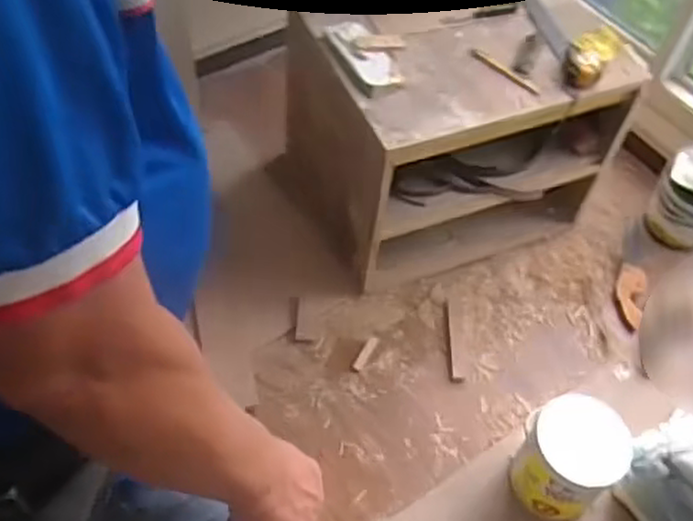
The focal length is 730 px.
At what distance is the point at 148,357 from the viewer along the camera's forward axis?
15.41 inches

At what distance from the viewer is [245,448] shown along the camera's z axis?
0.500 metres

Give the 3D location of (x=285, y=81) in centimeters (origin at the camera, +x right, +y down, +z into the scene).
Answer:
(-15.0, -44.2, 181.0)

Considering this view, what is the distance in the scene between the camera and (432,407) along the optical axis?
1.514 m

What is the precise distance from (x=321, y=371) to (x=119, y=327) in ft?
3.950

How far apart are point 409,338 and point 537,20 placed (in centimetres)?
73.9

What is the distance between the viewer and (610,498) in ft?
4.582

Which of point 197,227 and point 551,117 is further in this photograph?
point 551,117

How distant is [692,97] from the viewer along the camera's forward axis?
1.870 meters

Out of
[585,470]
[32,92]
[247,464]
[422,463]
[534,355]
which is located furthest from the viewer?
[534,355]

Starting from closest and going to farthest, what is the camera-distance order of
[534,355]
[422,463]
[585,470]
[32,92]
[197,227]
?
[32,92]
[197,227]
[585,470]
[422,463]
[534,355]

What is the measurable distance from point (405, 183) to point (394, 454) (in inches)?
22.30

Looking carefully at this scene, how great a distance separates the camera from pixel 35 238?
30.0cm

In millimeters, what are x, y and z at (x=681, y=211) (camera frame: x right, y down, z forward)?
(784, -115, 1719)

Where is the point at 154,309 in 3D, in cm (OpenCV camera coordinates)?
(-10.2, 2.6, 38.9)

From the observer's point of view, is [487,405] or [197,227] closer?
[197,227]

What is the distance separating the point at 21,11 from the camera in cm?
27.1

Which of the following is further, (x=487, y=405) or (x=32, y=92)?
(x=487, y=405)

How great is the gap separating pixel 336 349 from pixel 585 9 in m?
0.941

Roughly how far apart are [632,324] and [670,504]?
1.469 ft

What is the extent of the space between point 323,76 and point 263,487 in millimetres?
1063

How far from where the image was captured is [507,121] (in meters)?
1.360

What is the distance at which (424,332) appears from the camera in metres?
1.620
